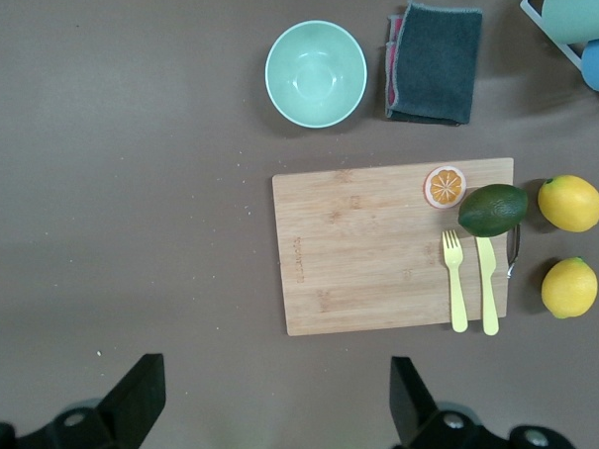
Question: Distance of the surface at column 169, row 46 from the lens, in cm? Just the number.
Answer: 49.5

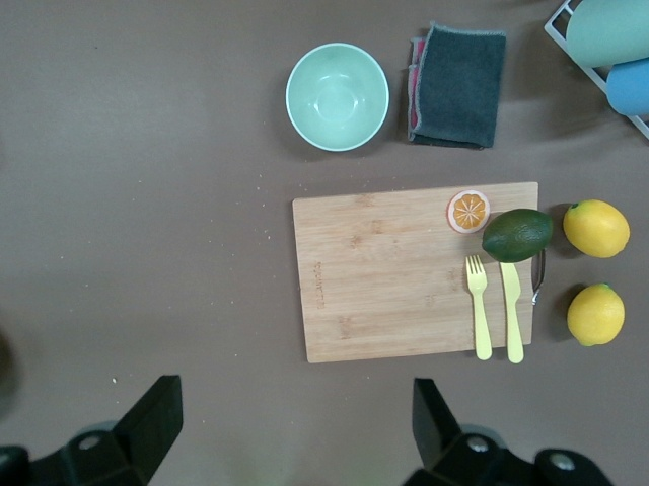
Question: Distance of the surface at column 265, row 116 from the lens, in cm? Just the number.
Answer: 51.1

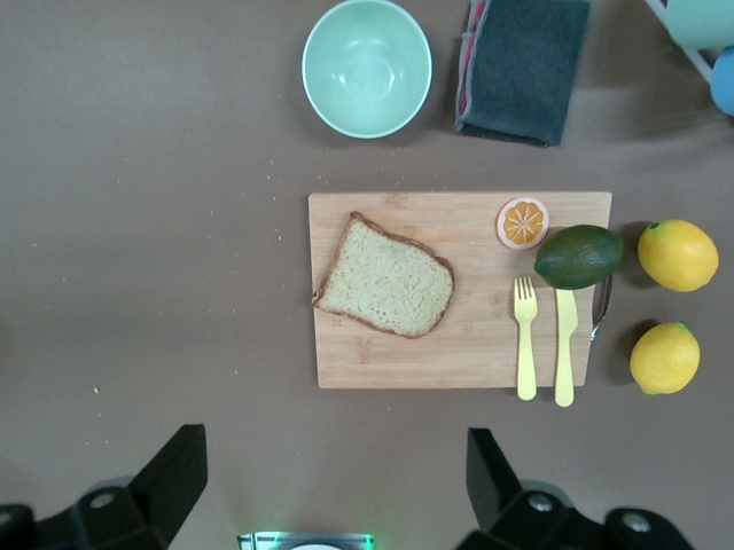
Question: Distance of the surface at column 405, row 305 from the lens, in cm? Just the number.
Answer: 50.7

